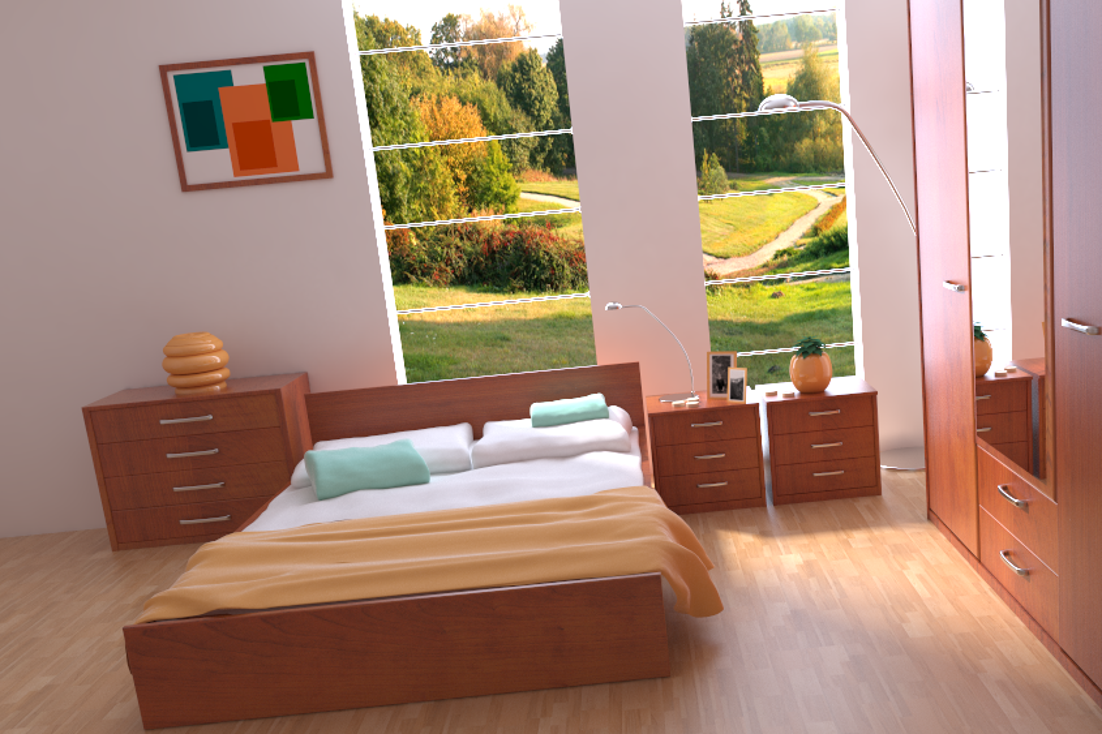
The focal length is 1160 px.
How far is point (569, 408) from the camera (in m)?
4.670
